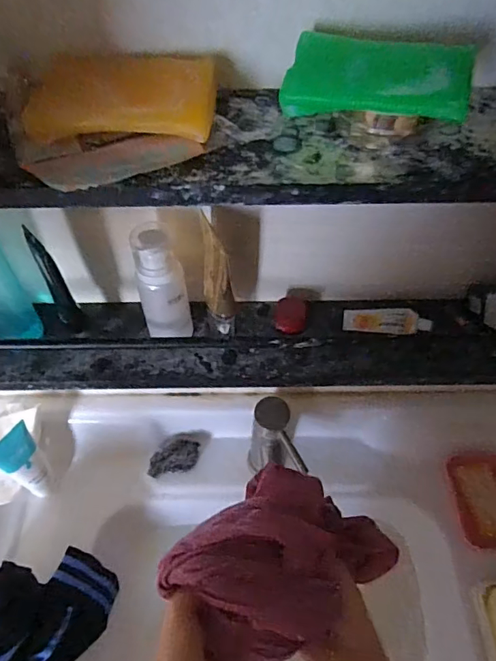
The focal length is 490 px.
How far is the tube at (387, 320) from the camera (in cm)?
50.7
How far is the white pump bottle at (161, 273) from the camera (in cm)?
45.6
